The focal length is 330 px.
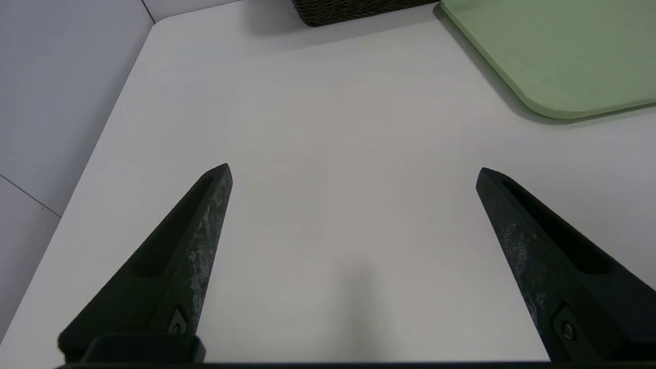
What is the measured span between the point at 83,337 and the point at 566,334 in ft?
0.34

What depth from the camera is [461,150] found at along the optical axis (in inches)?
10.64

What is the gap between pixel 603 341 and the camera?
66 mm

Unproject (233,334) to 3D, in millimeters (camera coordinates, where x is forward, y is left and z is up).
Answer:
(205, 59, -92)

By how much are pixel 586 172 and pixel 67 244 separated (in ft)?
1.35

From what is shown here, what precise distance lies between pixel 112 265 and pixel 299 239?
5.81 inches

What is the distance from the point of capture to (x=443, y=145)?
0.28 m

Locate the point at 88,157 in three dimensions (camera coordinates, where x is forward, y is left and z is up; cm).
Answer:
(36.5, 26.6, 3.3)

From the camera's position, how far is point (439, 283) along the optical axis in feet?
0.67

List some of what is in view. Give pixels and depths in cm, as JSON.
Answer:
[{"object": "tray", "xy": [554, 56], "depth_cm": 32.6}]

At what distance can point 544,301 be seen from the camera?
0.278 feet

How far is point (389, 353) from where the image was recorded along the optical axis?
0.18m

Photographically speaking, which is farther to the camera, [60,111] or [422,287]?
[60,111]

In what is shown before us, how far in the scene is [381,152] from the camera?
283mm

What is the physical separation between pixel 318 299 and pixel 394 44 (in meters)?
0.31

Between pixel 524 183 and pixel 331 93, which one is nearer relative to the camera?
pixel 524 183

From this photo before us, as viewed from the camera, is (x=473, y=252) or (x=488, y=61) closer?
(x=473, y=252)

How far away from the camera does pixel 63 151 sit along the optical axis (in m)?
0.33
